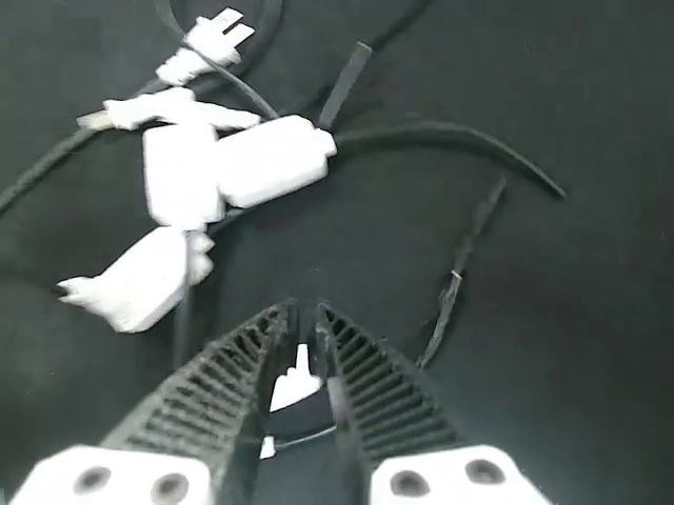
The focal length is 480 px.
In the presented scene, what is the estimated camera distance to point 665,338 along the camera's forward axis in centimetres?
21.9

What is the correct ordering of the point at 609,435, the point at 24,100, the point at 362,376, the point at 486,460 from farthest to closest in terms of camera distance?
the point at 24,100 > the point at 609,435 > the point at 362,376 > the point at 486,460

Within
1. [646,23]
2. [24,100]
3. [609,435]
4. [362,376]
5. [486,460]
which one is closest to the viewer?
[486,460]

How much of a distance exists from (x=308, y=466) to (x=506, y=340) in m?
0.110

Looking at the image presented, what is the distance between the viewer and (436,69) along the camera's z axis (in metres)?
0.243

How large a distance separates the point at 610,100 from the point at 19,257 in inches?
12.15

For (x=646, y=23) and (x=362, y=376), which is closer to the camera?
(x=362, y=376)

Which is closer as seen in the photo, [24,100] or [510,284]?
[510,284]

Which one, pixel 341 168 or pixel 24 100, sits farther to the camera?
pixel 24 100

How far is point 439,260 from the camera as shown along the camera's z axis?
232 mm

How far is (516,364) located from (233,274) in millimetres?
142

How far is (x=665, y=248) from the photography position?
223 millimetres

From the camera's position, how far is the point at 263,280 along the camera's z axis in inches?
9.37

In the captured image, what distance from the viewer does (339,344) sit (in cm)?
11.6

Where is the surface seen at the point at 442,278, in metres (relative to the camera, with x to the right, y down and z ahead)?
(0.054, 0.016, 0.230)

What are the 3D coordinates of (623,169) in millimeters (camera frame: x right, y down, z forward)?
(140, -36, 229)

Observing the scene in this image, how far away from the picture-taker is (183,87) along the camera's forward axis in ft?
0.826

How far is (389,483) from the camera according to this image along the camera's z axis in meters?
0.074

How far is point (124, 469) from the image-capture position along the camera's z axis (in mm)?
74

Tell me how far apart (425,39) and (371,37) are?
0.092 feet

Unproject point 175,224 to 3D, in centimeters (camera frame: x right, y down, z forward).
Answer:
(-7.4, -1.0, 22.6)

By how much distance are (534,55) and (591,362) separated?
15.1 centimetres

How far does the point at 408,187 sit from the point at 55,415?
0.209 m
